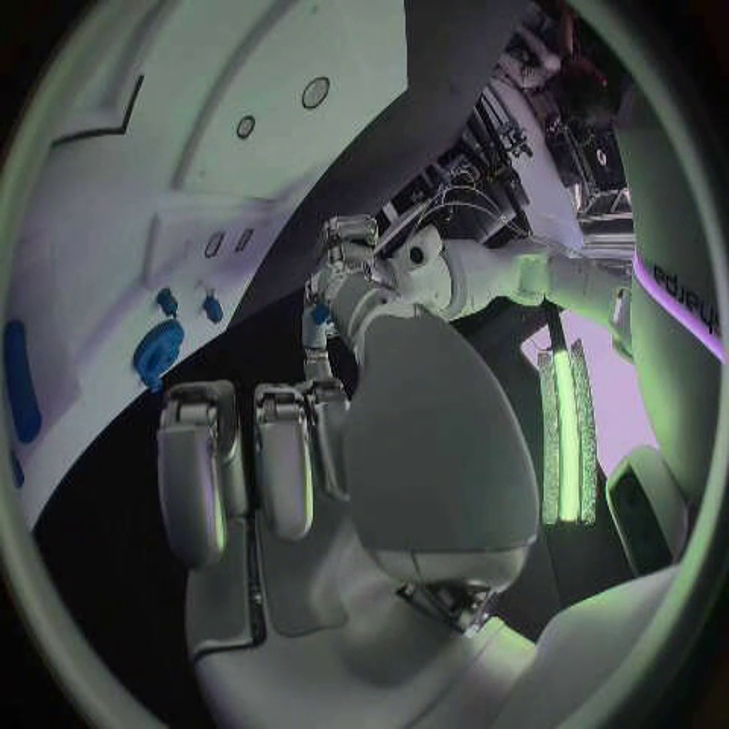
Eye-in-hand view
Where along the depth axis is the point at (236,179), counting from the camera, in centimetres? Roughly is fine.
Looks like 10 cm.
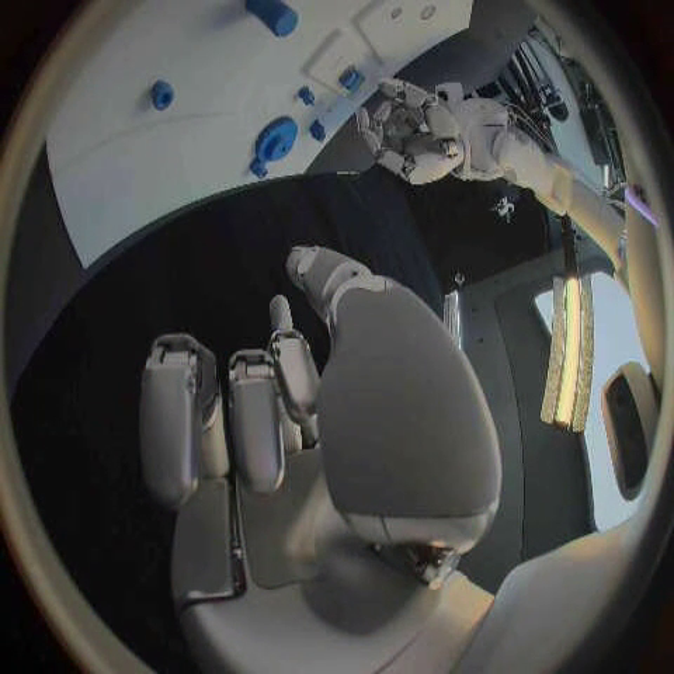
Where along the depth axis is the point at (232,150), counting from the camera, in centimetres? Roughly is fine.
Looks like 16 cm.
